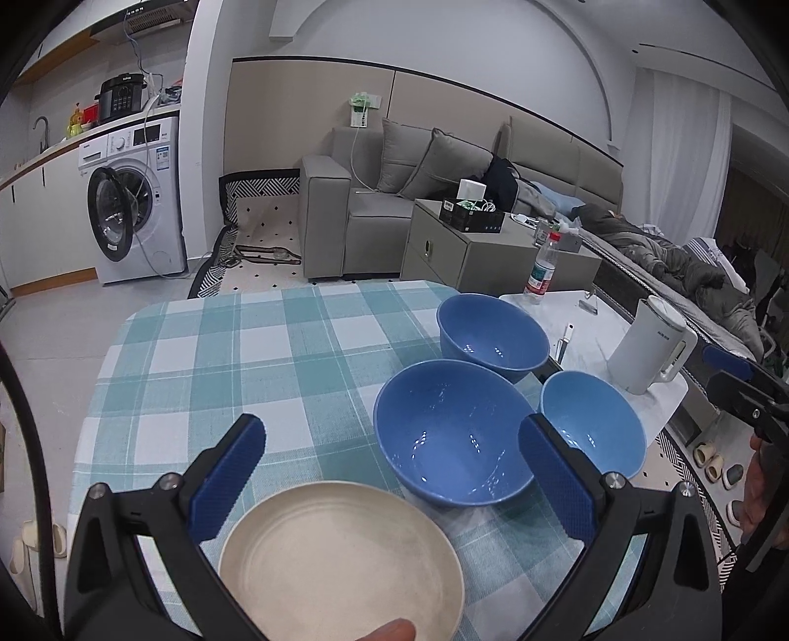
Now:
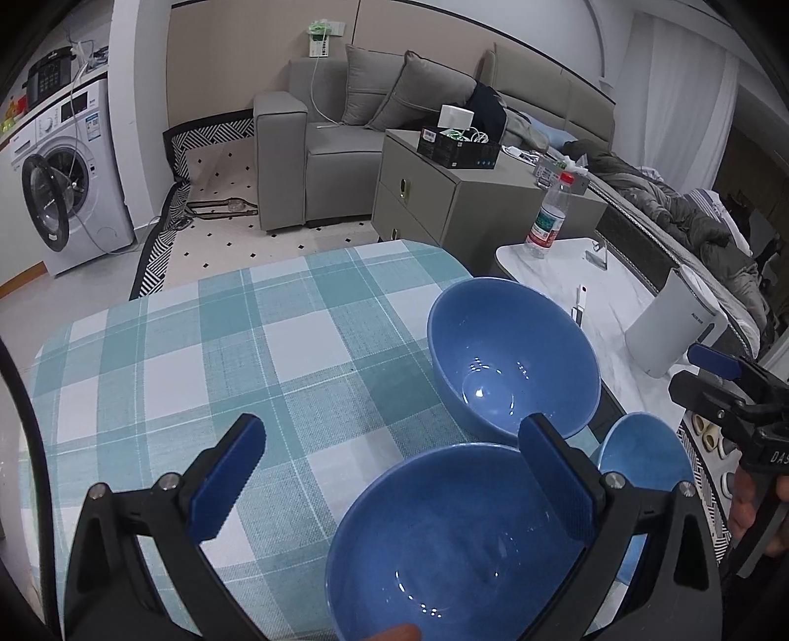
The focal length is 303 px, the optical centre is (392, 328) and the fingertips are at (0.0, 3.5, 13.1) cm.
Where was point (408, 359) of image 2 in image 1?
[426, 347]
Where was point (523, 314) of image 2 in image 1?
[507, 325]
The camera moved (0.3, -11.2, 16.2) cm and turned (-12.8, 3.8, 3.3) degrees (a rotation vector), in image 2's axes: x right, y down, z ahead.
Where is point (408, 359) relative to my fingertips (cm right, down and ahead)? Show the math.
Same point in image 1: (426, 347)
Lens distortion: small
With the camera's turn undone = (426, 347) rotated by (12.8, -3.8, -3.3) degrees = (405, 278)
Disparity in y = 278 − 359 = -81 px
Pixels from centre = 278 − 328 = -50 px
Depth = (focal length × move down − pixels from centre × move ahead) ÷ disparity = (303 × (-11.2) − (-50) × 16.2) ÷ (-81) = (-3393.6 − (-810)) ÷ (-81) = -2583.6 ÷ (-81) = 31.9 cm
Right of the camera = (x − centre x) × depth ÷ focal length = (408 − 392) × 31.9 ÷ 303 = 1.7 cm
Down from the camera = (y − centre y) × depth ÷ focal length = (359 − 328) × 31.9 ÷ 303 = 3.3 cm
From the fingertips = (right, down, depth) − fingertips = (1.7, 3.3, 31.9) − (0.0, 3.5, 13.1) = (1.7, -0.2, 18.8) cm
Between the fingers? no
